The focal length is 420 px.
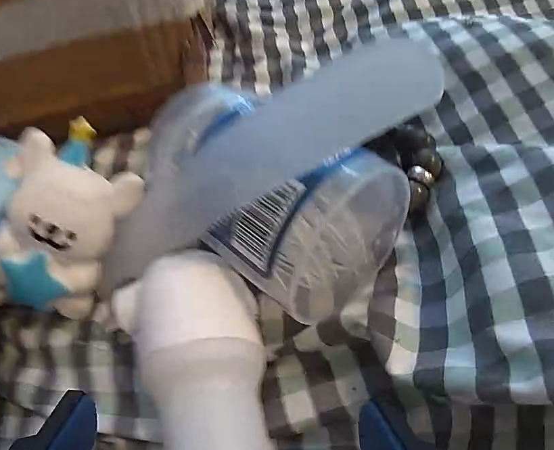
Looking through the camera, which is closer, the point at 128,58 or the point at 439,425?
the point at 439,425

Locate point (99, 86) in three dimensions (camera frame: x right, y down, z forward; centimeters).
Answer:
(-9.4, -7.9, 20.6)

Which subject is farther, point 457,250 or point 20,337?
point 20,337

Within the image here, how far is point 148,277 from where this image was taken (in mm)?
139

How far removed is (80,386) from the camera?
139 mm

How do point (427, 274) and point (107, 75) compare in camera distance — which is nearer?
point (427, 274)

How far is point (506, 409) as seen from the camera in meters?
0.097

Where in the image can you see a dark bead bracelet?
(419, 165)

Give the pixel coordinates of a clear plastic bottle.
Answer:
[318, 233]

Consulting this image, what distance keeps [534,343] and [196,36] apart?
202 mm

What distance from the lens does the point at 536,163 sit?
0.122 meters

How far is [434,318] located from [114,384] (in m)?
0.116

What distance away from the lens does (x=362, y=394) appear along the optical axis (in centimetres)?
13.1

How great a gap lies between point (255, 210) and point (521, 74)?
0.443 ft

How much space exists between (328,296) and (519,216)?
69 millimetres

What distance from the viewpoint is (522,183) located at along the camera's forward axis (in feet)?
0.405

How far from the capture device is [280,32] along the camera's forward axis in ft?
0.964

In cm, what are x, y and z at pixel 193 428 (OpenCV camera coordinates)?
(-2.3, 5.8, 10.8)

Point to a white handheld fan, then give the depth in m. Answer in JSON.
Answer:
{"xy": [216, 395], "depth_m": 0.114}

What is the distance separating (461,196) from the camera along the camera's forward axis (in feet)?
0.458
